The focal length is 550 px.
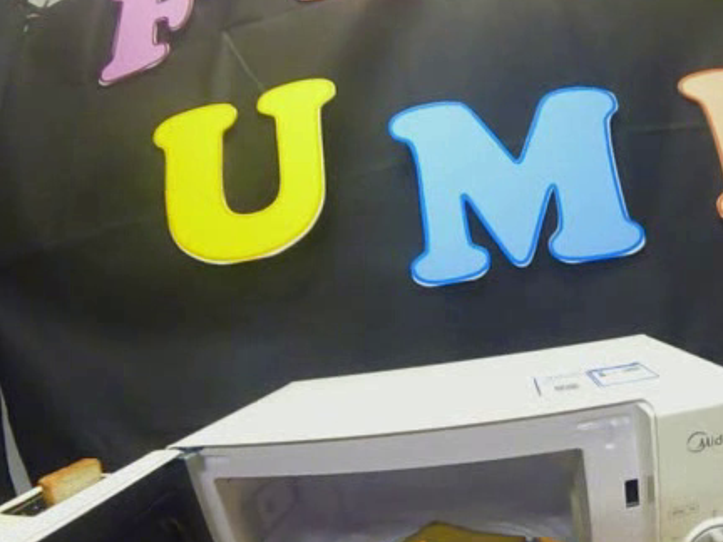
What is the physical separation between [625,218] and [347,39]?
548 mm

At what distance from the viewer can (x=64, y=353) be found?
87.8 cm

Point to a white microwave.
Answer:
[574,462]

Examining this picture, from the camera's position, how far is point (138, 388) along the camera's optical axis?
84.0 cm

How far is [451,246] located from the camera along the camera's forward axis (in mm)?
754

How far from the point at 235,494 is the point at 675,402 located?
31.0 cm

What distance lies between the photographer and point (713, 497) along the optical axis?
0.802 ft

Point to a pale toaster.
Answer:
(14, 514)

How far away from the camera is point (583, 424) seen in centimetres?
28.4

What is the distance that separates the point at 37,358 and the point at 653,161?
43.44 inches

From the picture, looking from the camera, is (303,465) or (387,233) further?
(387,233)

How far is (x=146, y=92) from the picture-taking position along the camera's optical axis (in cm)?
91.0

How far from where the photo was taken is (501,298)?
0.732m

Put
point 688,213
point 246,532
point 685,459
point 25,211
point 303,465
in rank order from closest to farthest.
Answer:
point 685,459 < point 303,465 < point 246,532 < point 688,213 < point 25,211

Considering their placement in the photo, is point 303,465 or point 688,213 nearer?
point 303,465

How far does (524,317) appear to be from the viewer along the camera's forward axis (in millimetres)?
721

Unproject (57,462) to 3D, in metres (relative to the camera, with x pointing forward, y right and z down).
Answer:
(0.868, -0.600, 0.377)

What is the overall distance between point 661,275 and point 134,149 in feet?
2.895

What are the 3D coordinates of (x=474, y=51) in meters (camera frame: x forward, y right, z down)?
(0.783, 0.155, -0.398)
